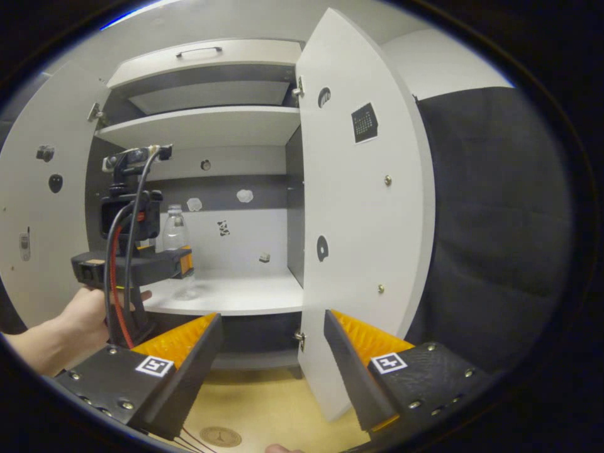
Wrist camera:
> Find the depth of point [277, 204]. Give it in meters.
I'd estimate 0.625 meters.
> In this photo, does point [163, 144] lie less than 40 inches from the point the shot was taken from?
Yep.
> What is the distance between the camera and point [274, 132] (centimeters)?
It's about 49.7 centimeters away.
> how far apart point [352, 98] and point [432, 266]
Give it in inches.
Roughly 39.0 inches.
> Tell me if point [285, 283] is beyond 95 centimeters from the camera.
Nope.
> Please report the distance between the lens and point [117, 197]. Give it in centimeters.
I'd estimate 19.4 centimeters.
